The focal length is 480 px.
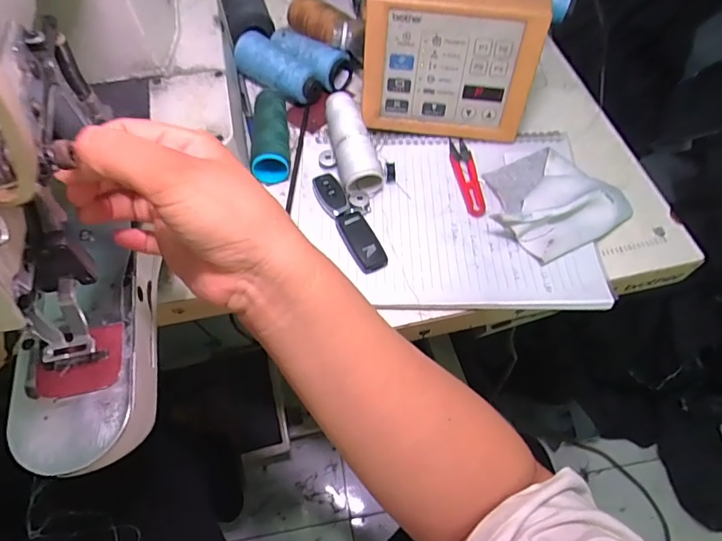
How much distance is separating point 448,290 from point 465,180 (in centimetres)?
13.3

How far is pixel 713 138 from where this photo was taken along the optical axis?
2.683 ft

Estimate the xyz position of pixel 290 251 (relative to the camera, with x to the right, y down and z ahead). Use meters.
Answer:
(-0.036, -0.010, 0.245)

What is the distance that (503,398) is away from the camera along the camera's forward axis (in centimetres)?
108.0

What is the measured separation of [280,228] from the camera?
24.4 cm

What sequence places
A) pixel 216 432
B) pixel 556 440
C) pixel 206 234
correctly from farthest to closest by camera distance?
pixel 556 440 > pixel 216 432 > pixel 206 234

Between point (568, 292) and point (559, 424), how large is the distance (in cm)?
71.6

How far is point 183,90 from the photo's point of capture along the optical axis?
0.431 metres

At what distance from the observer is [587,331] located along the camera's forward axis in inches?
37.12

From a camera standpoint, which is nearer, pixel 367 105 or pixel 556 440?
pixel 367 105

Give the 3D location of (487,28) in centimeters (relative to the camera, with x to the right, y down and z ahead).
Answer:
(12.1, -23.3, 46.3)

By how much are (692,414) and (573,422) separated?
287 mm

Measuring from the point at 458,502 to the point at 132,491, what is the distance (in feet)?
1.091

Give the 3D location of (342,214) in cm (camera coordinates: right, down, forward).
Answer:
(-1.8, -5.7, 48.6)

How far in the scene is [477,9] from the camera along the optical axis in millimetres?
454

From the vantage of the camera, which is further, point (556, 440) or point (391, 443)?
point (556, 440)

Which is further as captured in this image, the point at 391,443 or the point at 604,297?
the point at 604,297

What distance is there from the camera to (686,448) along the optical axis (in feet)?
3.527

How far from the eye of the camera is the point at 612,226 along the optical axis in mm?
490

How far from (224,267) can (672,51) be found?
106.9 cm

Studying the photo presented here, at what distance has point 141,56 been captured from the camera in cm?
42.4

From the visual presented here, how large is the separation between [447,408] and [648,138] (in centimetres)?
93.3

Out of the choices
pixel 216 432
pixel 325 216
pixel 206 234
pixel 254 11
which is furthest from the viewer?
pixel 216 432
